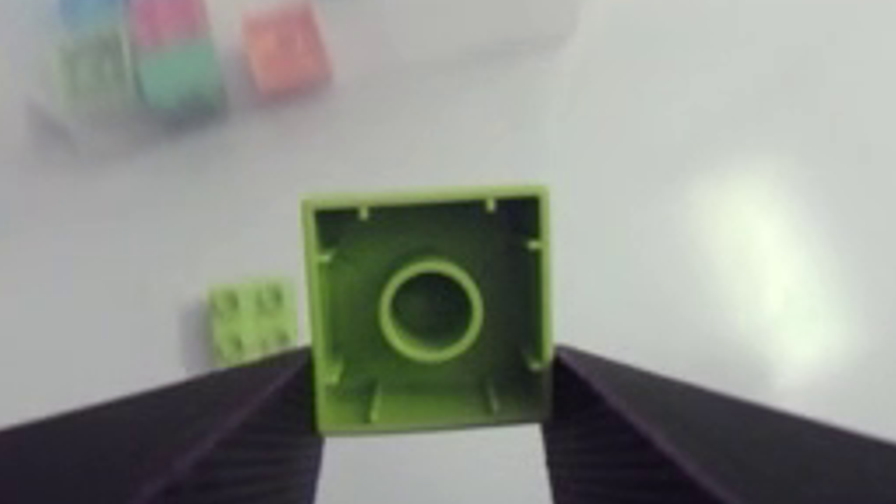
The lime-green brick — how wide is it in reality (millimetres)? Format: JSON
=> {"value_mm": 32}
